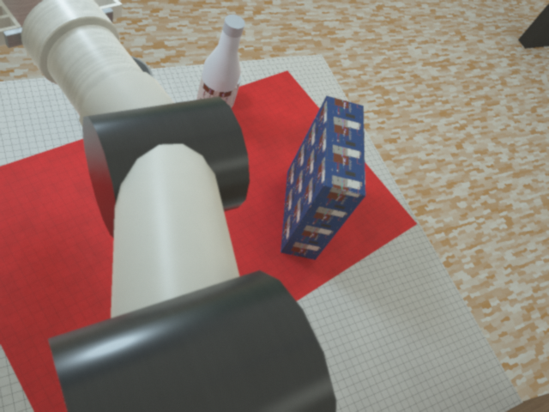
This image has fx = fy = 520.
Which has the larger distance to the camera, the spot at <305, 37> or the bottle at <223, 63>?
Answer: the spot at <305, 37>
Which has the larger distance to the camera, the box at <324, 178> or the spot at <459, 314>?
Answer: the spot at <459, 314>
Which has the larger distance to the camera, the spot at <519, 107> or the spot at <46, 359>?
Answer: the spot at <519, 107>
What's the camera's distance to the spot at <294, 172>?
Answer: 87.2 cm
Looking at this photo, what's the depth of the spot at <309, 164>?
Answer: 78.3 cm
